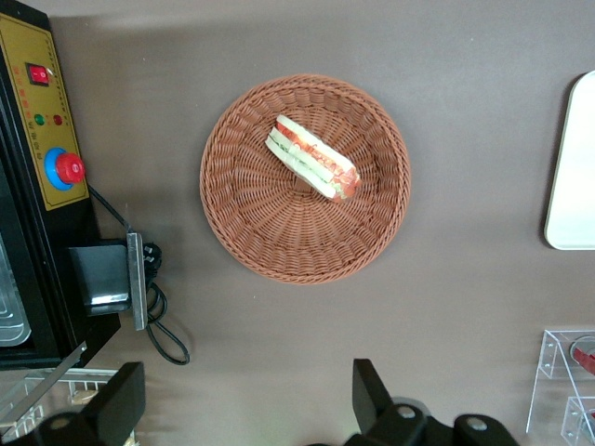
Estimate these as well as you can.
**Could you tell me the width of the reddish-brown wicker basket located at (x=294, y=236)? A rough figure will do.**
The reddish-brown wicker basket located at (x=294, y=236) has a width of 0.29 m.

